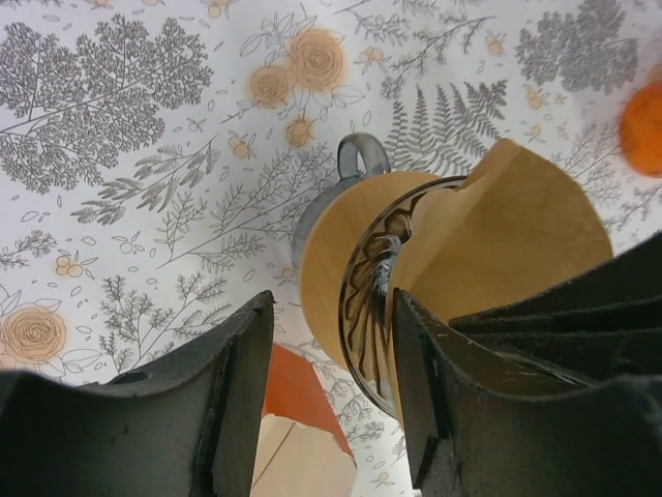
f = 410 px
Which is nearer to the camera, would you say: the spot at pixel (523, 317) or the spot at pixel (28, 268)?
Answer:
The spot at pixel (523, 317), I think.
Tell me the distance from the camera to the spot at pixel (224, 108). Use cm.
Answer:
About 29.1 centimeters.
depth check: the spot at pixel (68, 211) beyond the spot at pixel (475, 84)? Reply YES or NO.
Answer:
NO
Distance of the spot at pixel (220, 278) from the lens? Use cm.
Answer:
Looks like 30.3 centimeters.
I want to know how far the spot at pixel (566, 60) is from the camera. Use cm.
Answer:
Its depth is about 35.5 centimeters.
